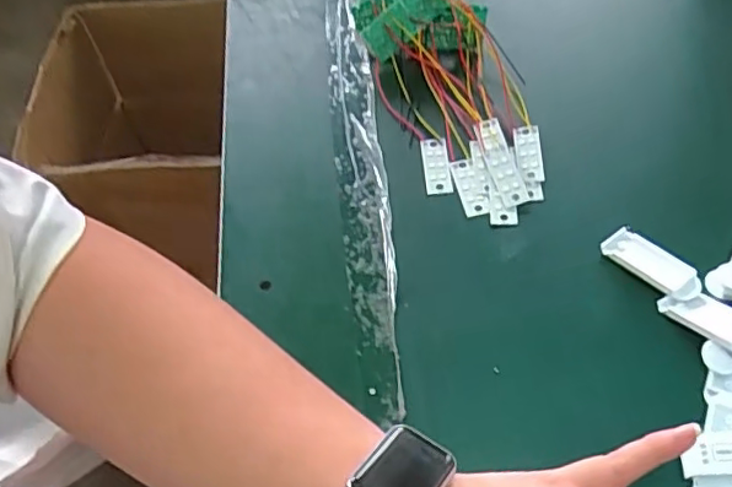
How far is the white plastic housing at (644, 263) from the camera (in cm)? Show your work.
Endpoints: (607, 237), (698, 293)
Actual size: about 5.9 cm
Size in the image = sqrt((698 - 607)^2 + (293 - 237)^2) = 107 px
Focal length: about 700 px
Distance = focal length * actual size / size in the image = 700 * 5.9 / 107 = 38.6 cm
